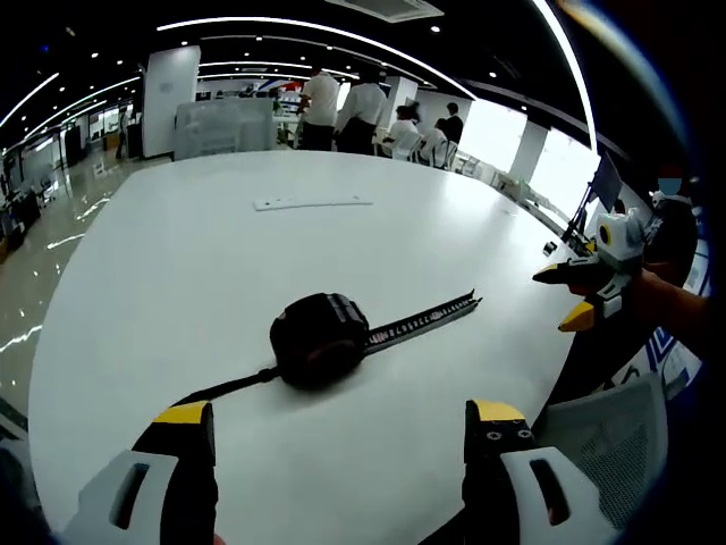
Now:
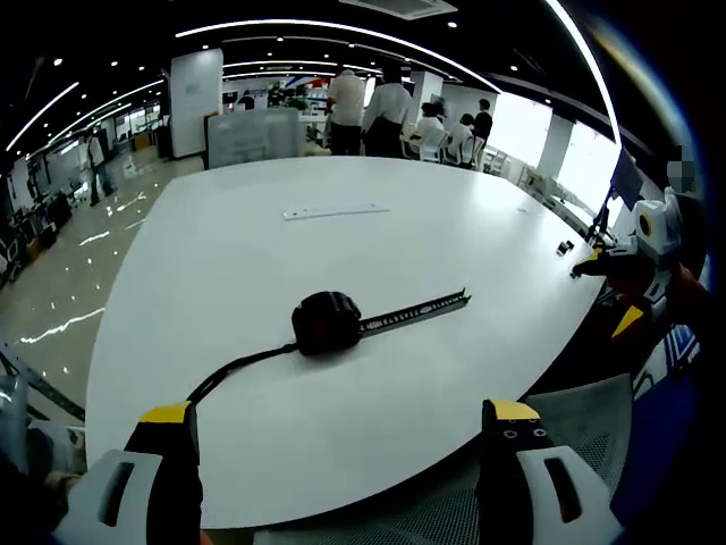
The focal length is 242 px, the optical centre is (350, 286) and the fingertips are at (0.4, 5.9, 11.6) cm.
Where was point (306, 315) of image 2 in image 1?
[292, 327]
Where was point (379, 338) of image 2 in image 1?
[385, 355]
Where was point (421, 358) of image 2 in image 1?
[440, 377]
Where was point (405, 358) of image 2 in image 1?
[421, 379]
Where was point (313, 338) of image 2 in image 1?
[305, 360]
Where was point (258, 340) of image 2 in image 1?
[228, 367]
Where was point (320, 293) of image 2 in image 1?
[313, 296]
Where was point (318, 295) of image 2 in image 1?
[310, 299]
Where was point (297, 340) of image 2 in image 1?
[278, 363]
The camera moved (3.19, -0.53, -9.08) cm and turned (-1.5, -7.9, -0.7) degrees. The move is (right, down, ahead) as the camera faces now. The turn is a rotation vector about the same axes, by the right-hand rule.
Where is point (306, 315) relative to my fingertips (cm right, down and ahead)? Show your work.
Same point in image 1: (292, 327)
Lens distortion: small
Without the rotation = (292, 327) rotated by (1.5, 7.9, 0.7) degrees = (326, 319)
Shift in x = 326 − 306 = 20 px
Pixels from centre = 326 − 350 = -24 px
Depth = (focal length × move right − pixels from centre × move ahead) ÷ shift = (242 × 3.19 − (-24) × (-9.08)) ÷ 20 = (771.98 − 217.92) ÷ 20 = 554.06 ÷ 20 = 27.7 cm
Right of the camera = (x − centre x) × depth ÷ focal length = (306 − 350) × 27.7 ÷ 242 = -5.0 cm
Down from the camera = (y − centre y) × depth ÷ focal length = (315 − 286) × 27.7 ÷ 242 = 3.3 cm
Offset = (right, down, depth) − fingertips = (-5.0, 3.3, 27.7) − (0.4, 5.9, 11.6) = (-5.4, -2.6, 16.1) cm
Between the fingers? no
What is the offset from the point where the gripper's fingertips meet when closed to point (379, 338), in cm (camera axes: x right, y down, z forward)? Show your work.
Same point in image 1: (385, 355)
Lens distortion: small
Without the rotation = (385, 355) rotated by (1.5, 7.9, 0.7) degrees = (419, 351)
Shift in x = 419 − 379 = 40 px
Pixels from centre = 419 − 350 = 69 px
Depth = (focal length × move right − pixels from centre × move ahead) ÷ shift = (242 × 3.19 − 69 × (-9.08)) ÷ 40 = (771.98 − (-626.52)) ÷ 40 = 1398.5 ÷ 40 = 35.0 cm
Right of the camera ≈ 4.3 cm
Down from the camera ≈ 7.7 cm
Offset = (right, down, depth) − fingertips = (4.3, 7.7, 35.0) − (0.4, 5.9, 11.6) = (3.9, 1.8, 23.4) cm
Between the fingers? no
